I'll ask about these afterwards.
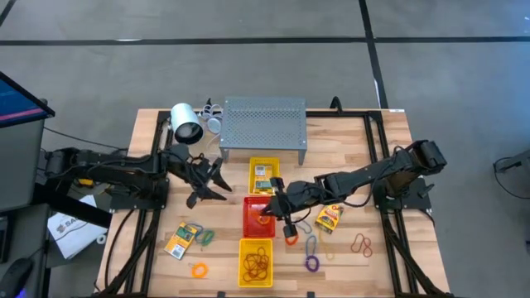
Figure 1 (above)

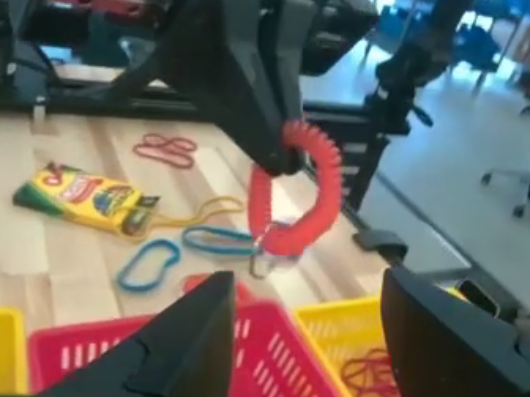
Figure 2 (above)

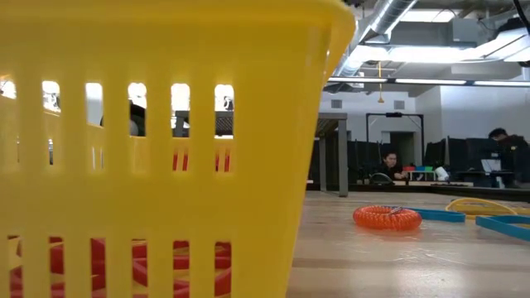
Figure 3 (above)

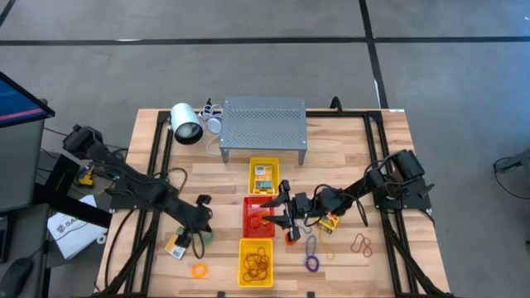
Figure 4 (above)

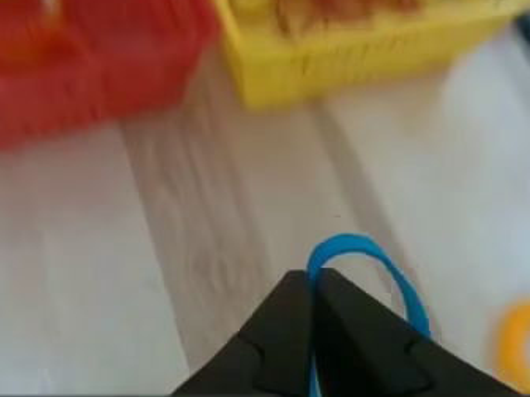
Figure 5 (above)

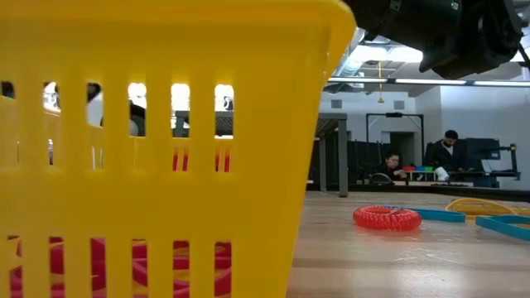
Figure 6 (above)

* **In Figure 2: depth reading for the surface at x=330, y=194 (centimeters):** 20
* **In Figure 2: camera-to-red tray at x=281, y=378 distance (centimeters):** 32
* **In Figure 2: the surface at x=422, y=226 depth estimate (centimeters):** 243
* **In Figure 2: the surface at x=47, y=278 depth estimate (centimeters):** 38
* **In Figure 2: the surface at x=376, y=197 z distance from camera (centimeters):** 259
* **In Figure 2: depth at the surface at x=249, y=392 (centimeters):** 33
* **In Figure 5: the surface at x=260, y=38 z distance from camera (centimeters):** 27
